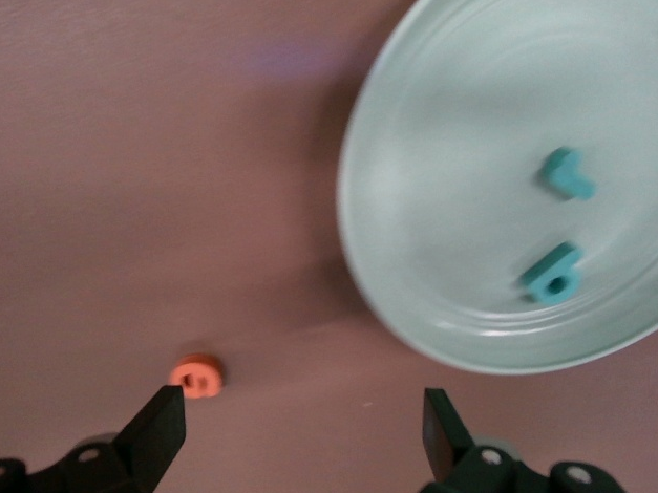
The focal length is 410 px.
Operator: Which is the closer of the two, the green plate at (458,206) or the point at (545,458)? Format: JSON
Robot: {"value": "green plate at (458,206)"}
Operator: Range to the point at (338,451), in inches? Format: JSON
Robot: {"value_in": 10.4}
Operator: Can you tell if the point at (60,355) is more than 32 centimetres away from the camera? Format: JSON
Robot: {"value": false}
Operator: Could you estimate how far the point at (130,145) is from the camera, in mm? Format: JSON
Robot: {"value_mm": 176}
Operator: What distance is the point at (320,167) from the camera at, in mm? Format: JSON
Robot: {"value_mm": 185}
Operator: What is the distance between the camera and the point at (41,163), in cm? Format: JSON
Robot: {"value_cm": 17.7}
